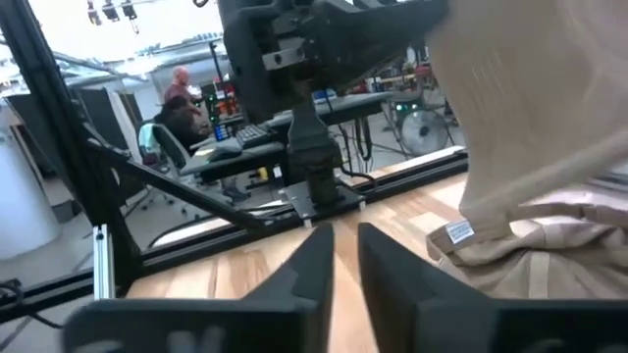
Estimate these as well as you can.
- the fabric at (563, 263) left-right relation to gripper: Right.
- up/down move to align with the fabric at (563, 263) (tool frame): 12.9 cm down.
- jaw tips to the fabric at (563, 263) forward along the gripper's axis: 16.3 cm.
